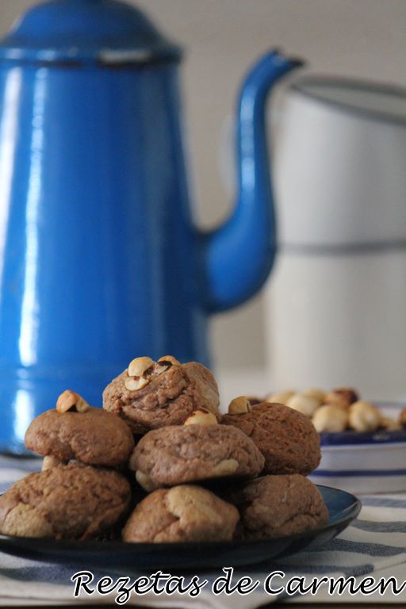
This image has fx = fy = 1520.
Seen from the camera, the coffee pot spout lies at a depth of 81.6 cm.
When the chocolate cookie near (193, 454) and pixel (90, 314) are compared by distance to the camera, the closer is the chocolate cookie near (193, 454).
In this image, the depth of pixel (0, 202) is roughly 77.6 cm.
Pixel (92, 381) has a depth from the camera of 75.8 cm.
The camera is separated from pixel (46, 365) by 75.6 cm.
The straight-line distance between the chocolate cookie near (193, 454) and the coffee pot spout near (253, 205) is 34.3 cm.
